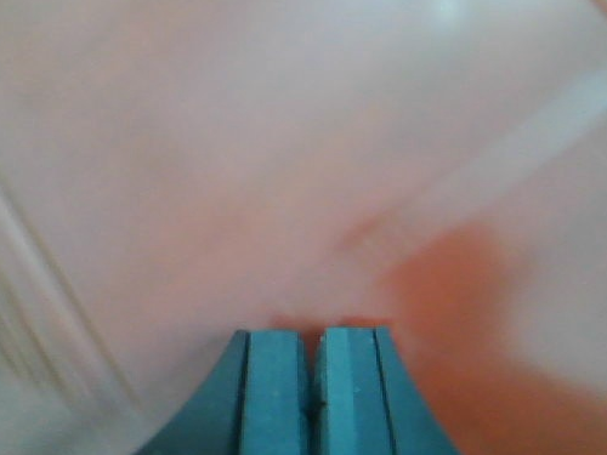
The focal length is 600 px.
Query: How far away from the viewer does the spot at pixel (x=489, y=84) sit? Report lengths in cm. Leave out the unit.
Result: 12.7
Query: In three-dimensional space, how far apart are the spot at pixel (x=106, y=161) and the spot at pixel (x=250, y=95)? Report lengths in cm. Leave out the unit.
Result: 3.7
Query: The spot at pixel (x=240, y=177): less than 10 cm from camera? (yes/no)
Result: No.
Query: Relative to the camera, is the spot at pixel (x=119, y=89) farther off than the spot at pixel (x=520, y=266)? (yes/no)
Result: Yes.
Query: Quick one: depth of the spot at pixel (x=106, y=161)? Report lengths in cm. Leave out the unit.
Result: 14.0
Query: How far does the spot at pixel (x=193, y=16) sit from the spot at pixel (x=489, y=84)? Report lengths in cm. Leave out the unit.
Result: 6.9
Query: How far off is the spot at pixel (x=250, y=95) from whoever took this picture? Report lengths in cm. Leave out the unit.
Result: 13.6
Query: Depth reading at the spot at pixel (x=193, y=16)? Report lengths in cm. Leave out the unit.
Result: 14.0
